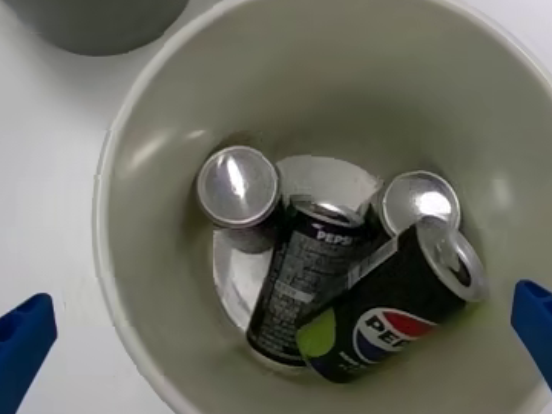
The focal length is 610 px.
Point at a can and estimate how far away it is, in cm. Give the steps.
Position in the image: (313, 250)
Edges: (280, 367), (333, 204)
Size in pixels = √((333 - 280)² + (367 - 204)²) = 171 px
Real size ≈ 10.4 cm
Depth = focal length · real size / size in pixels = 610 · 10.4 / 171 = 37.1 cm
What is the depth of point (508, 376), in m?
0.237
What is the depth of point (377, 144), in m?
0.407
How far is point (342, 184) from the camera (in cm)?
45.4
